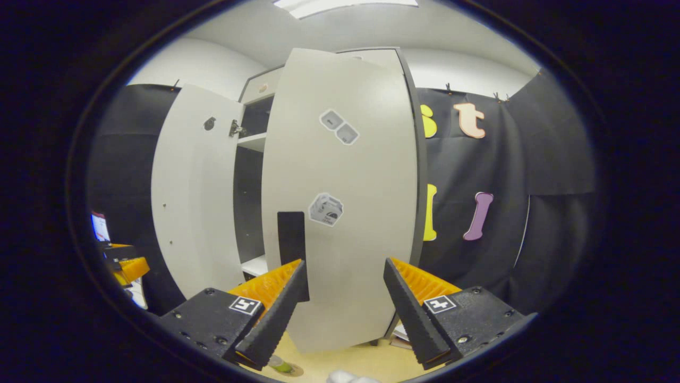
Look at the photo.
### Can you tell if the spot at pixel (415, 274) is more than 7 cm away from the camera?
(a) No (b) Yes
b

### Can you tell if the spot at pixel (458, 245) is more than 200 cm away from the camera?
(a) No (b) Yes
a

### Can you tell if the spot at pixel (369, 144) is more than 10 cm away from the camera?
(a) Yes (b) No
a

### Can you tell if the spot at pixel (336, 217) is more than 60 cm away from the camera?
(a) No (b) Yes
a

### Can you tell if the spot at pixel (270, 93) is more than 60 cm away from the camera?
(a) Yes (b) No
b

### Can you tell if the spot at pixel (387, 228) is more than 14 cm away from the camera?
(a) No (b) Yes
b

